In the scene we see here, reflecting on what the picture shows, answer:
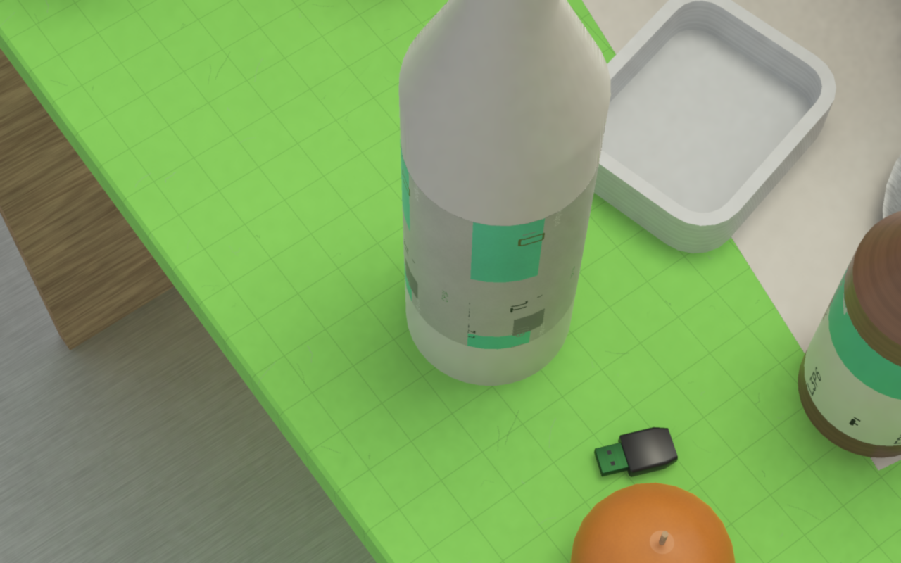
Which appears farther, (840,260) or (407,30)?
(407,30)

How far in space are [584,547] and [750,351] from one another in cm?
14.3

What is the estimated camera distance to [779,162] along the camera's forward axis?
2.492ft

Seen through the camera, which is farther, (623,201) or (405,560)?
(623,201)

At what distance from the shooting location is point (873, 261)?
635 millimetres

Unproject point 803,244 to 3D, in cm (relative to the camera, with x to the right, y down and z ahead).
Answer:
(16.5, -1.7, 77.1)

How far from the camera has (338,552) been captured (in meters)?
1.442

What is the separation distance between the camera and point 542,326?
0.696m

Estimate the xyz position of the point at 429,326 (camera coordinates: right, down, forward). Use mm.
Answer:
(-9, 20, 709)

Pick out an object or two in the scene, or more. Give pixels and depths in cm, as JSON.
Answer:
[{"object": "tray", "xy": [707, 120], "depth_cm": 79.8}]

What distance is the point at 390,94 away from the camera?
80.7cm

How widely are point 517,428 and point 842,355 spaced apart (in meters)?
0.147

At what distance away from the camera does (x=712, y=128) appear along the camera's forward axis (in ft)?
2.611

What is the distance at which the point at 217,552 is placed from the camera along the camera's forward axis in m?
1.441

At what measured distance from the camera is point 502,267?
2.079ft

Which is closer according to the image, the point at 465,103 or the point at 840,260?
the point at 465,103

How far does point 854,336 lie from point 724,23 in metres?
0.215

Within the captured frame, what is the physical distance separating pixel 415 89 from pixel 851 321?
205 mm
